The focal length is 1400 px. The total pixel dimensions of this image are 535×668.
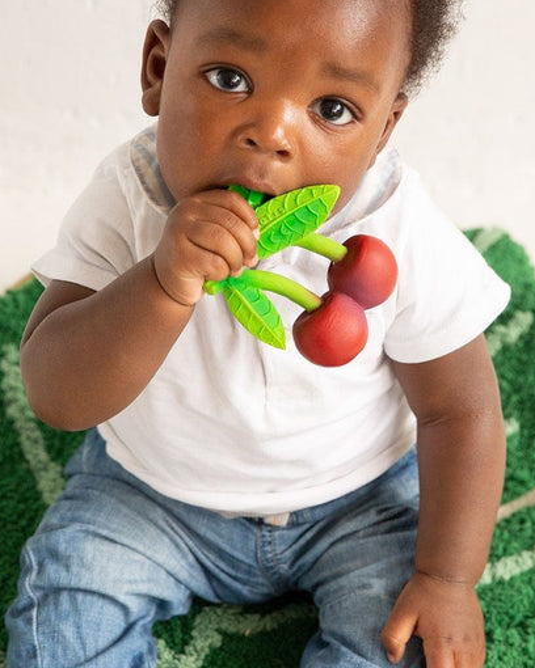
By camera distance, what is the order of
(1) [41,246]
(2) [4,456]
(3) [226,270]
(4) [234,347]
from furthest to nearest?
(1) [41,246] > (2) [4,456] > (4) [234,347] > (3) [226,270]

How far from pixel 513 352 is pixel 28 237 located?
610 mm

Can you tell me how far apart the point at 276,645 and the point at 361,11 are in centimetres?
55

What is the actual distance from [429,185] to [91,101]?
432 mm

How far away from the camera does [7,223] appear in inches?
66.4

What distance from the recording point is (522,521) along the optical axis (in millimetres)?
1262

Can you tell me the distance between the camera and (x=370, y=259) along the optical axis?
90 cm

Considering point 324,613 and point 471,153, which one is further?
point 471,153

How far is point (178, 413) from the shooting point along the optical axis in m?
1.07

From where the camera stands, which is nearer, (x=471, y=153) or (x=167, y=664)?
(x=167, y=664)

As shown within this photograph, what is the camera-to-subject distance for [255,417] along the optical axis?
104 cm

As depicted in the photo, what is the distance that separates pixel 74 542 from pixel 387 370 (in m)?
0.29

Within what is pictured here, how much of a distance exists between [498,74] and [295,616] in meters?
0.79

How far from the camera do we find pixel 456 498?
1.07 metres

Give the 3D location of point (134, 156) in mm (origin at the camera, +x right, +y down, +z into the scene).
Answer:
(-101, -134, 1056)

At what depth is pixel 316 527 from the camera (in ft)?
3.77

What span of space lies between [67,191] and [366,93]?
2.89 feet

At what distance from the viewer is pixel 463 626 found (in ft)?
3.49

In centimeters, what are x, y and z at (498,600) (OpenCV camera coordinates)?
(20, 23, 120)

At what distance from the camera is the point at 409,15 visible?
934 millimetres

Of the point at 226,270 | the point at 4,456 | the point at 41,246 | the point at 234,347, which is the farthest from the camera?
the point at 41,246

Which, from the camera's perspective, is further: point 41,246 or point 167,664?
point 41,246

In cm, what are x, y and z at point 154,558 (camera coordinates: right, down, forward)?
(-9, 18, 113)
